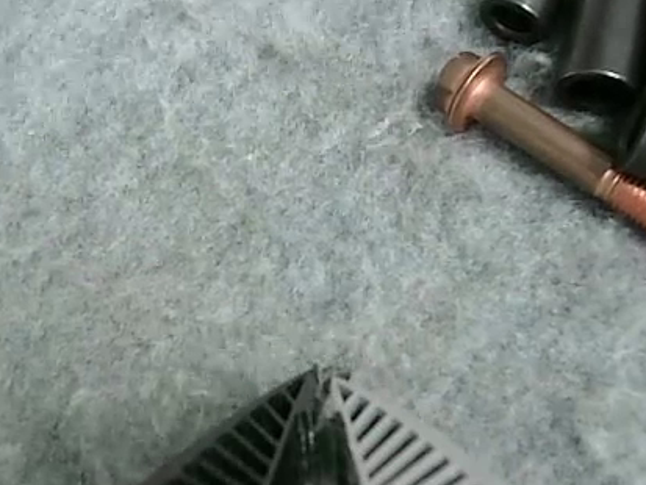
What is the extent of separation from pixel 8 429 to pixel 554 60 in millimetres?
168

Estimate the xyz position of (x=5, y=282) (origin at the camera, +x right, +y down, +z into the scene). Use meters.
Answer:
(-0.091, 0.012, 0.206)

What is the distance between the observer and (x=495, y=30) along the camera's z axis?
179mm

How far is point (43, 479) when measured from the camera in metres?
0.178

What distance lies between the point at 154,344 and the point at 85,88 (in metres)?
0.089

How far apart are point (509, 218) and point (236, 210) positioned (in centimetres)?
7.1

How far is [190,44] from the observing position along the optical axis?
0.214 m

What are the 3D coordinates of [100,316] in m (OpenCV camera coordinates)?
(-0.059, 0.020, 0.190)

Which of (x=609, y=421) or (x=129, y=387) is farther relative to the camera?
(x=129, y=387)

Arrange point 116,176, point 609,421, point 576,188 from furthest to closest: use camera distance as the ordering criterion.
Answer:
point 116,176
point 576,188
point 609,421

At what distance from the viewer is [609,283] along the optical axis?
149mm

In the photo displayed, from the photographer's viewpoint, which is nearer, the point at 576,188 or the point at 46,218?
the point at 576,188

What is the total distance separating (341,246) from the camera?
0.570 feet

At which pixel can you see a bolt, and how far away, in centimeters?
(556, 147), 15.6 centimeters

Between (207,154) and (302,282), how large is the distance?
0.050 metres

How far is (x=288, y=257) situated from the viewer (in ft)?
0.583

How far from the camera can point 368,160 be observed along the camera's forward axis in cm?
18.0

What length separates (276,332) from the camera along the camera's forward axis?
6.74 inches
